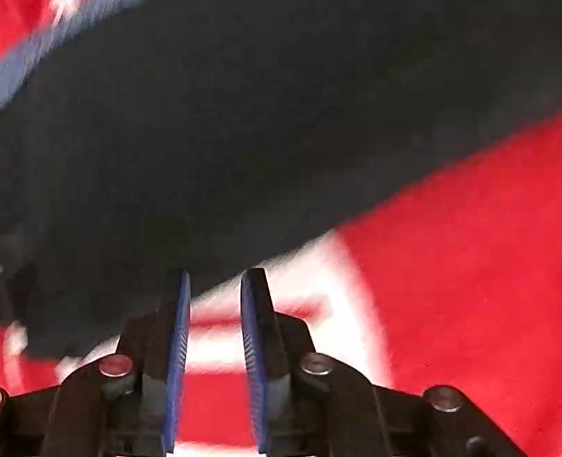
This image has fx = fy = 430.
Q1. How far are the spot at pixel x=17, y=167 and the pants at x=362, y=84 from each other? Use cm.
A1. 23

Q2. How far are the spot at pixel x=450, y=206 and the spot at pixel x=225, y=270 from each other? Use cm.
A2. 9

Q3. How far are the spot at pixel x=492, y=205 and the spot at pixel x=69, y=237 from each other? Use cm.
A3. 20

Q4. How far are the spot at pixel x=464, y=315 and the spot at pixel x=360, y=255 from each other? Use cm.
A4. 5

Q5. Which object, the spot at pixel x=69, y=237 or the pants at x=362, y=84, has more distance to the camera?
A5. spot at pixel x=69, y=237

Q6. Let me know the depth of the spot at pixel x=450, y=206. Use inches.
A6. 6

